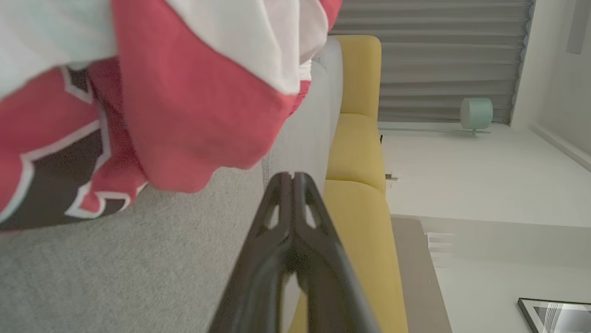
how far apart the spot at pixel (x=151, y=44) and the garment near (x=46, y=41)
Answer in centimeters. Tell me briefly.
The Euclidean distance from the spot at pixel (x=151, y=44) to the garment near (x=46, y=41) measures 2.2 centimeters.

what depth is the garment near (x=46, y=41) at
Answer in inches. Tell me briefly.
Along the camera's viewing axis, the garment near (x=46, y=41) is 2.9 inches out.

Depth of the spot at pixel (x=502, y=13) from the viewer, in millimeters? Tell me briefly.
Relative to the camera, the spot at pixel (x=502, y=13) sits at a depth of 3219 millimeters.

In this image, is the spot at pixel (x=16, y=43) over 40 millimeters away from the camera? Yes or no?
Yes.

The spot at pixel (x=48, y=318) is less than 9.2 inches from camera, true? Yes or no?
Yes.

